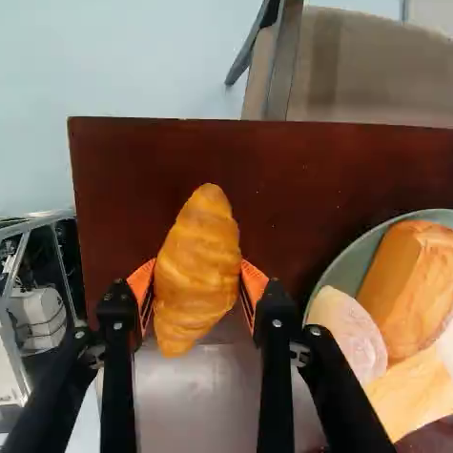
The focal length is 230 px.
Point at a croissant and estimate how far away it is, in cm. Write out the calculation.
Position in the image: (197, 266)
Opposite edges: (154, 266), (237, 274)
Span in pixels = √((237 - 154)² + (274 - 266)²) = 83 px
Actual span ≈ 6.1 cm
Distance = focal length · actual span / span in pixels = 230 · 6.1 / 83 = 16.9 cm
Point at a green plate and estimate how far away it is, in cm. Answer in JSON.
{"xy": [345, 274], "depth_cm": 24.2}
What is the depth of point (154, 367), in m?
0.258
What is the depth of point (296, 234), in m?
0.236
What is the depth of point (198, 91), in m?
0.877
